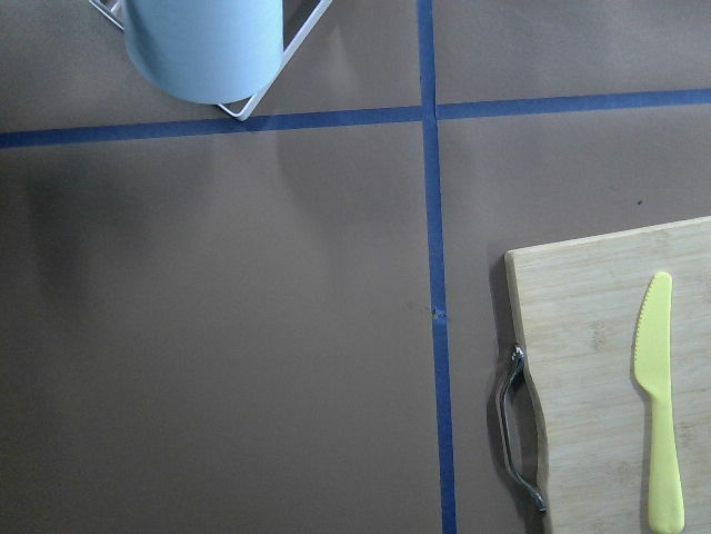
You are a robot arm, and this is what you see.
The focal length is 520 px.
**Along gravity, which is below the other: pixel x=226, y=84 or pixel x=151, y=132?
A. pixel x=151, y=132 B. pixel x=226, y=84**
A

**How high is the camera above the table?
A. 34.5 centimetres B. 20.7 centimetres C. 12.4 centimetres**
A

